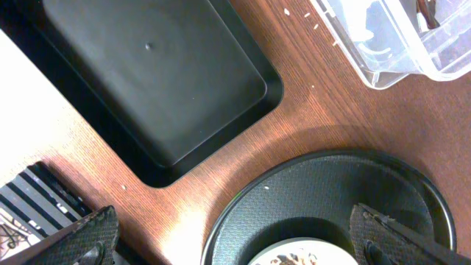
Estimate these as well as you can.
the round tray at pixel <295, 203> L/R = right
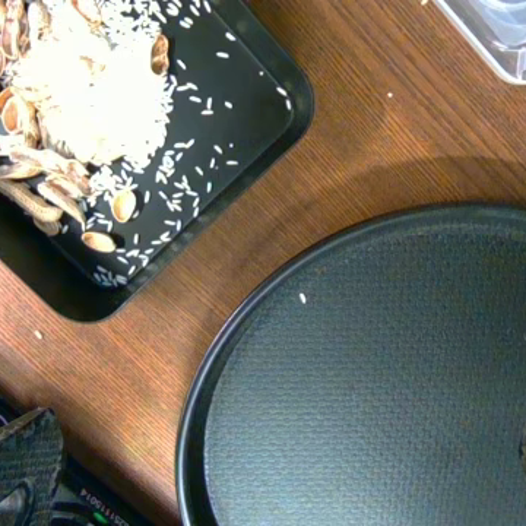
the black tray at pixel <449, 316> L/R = right
